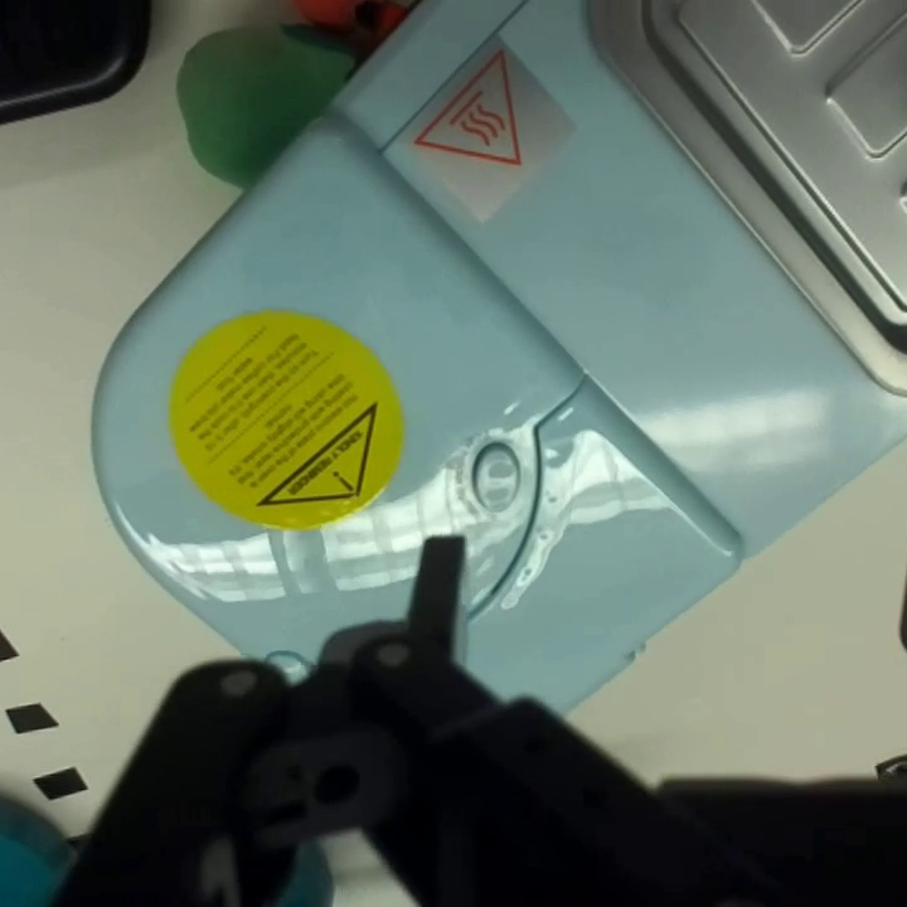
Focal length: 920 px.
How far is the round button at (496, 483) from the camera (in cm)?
27.2
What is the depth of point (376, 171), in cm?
23.3
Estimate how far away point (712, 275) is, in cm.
24.9
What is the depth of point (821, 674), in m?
0.562
